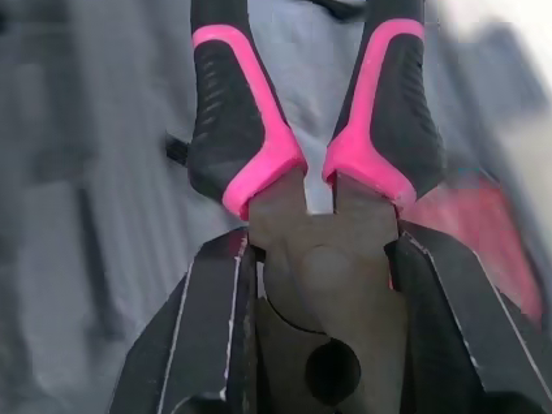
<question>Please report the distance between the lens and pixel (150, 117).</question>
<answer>roughly 17.6 cm</answer>
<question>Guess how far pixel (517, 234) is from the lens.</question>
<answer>roughly 16.4 cm</answer>
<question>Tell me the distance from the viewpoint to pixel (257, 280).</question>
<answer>roughly 8.5 cm</answer>
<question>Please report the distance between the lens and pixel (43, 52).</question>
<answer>roughly 19.4 cm</answer>
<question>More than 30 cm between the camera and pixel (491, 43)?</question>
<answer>nope</answer>
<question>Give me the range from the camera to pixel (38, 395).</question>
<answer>roughly 15.1 cm</answer>
